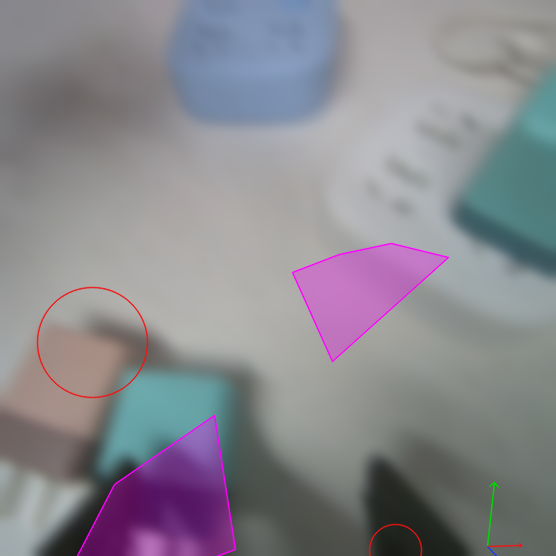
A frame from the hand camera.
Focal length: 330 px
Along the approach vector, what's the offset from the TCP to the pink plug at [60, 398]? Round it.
1 in
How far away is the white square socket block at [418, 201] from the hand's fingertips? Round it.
4 in
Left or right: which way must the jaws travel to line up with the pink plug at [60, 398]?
left
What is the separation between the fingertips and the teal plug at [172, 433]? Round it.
1 in
